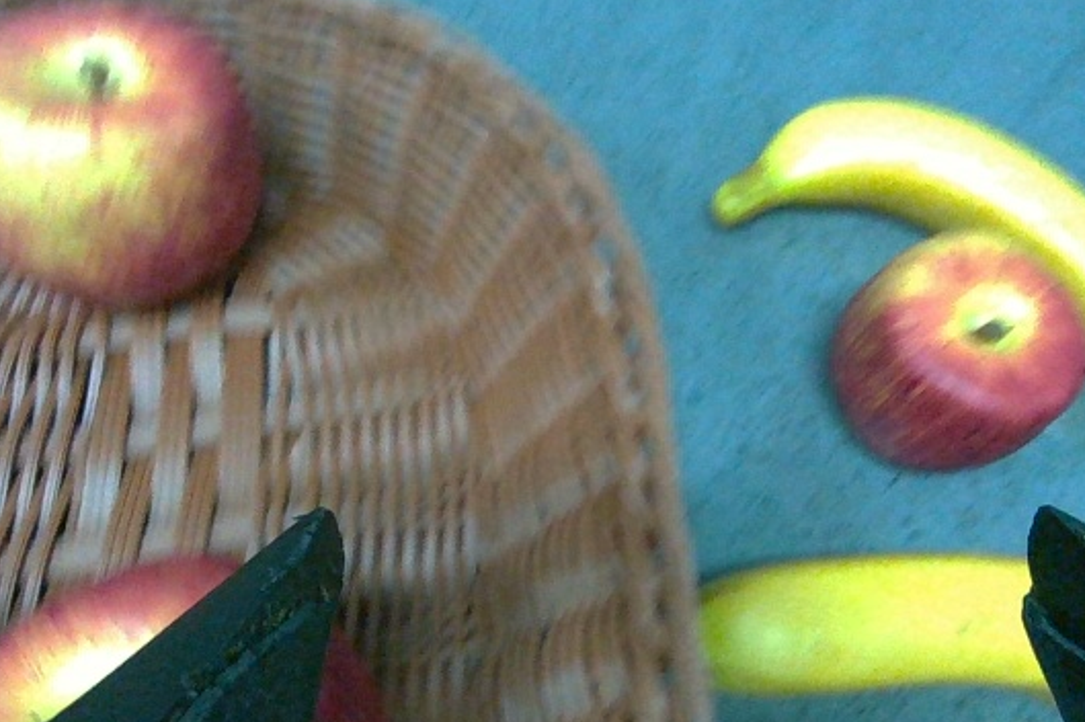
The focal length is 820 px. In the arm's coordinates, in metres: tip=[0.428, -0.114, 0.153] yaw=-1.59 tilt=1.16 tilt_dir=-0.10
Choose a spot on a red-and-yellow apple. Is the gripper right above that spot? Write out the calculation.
Red-and-yellow apple: at (103, 158)
Going straight down, the gripper lands at: (557, 686)
Gap right in the picture ≈ -0.112 m
Gap up in the picture ≈ 0.099 m
Picture right, in the arm's axes = (cos(yaw), sin(yaw)) = (cos(-1.59), sin(-1.59)) = (-0.019, -1.000)
Picture up, in the arm's axes = (-sin(yaw), cos(yaw)) = (1.000, -0.019)
Move = gap right · picture right + gap up · picture up = -0.112 · (-0.019, -1.000) + 0.099 · (1.000, -0.019) = (0.101, 0.110) m
New position = tip + move = (0.428, -0.114) + (0.101, 0.110) = (0.529, -0.004) m
Length of the move = √(0.101² + 0.110²) = 0.149 m
Lined up (within 0.02 m)? 0.149 ≥ 0.02, so no
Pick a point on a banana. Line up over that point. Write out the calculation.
Banana: at (889, 620)
Going straight down, the gripper lands at: (557, 686)
Gap right in the picture ≈ 0.087 m
Gap up in the picture ≈ 0.024 m
Picture right, in the arm's axes = (cos(yaw), sin(yaw)) = (cos(-1.59), sin(-1.59)) = (-0.019, -1.000)
Picture up, in the arm's axes = (-sin(yaw), cos(yaw)) = (1.000, -0.019)
Move = gap right · picture right + gap up · picture up = 0.087 · (-0.019, -1.000) + 0.024 · (1.000, -0.019) = (0.022, -0.087) m
New position = tip + move = (0.428, -0.114) + (0.022, -0.087) = (0.450, -0.201) m
Length of the move = √(0.022² + (-0.087)²) = 0.090 m
Lined up to begin with (within 0.02 m)? 0.090 ≥ 0.02, so no
